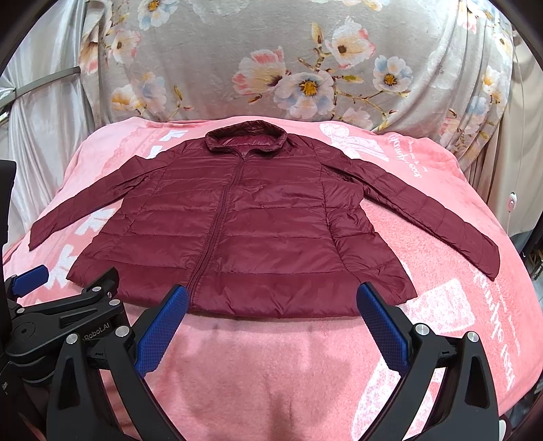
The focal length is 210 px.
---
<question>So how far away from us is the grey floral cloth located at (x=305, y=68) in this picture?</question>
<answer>Around 54.0 cm.</answer>
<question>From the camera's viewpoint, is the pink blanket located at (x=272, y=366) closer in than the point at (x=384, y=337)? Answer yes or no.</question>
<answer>No.</answer>
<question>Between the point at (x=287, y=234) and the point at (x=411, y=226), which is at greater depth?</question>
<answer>The point at (x=411, y=226).</answer>
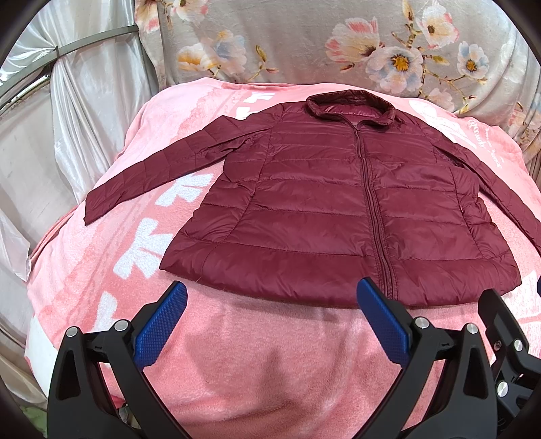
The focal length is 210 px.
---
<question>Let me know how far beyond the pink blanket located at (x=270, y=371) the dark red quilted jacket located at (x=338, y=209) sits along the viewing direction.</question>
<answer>Around 9.7 cm.</answer>
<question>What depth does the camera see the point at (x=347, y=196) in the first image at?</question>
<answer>Around 34.6 cm.</answer>
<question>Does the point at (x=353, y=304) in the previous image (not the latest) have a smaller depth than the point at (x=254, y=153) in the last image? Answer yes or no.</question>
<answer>Yes.</answer>
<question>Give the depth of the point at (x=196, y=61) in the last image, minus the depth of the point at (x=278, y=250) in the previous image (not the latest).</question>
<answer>29.5 cm.</answer>
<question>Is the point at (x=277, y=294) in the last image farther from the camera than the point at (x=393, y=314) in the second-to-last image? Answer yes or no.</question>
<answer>Yes.</answer>
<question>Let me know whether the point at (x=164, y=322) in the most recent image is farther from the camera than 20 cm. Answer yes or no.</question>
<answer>No.</answer>
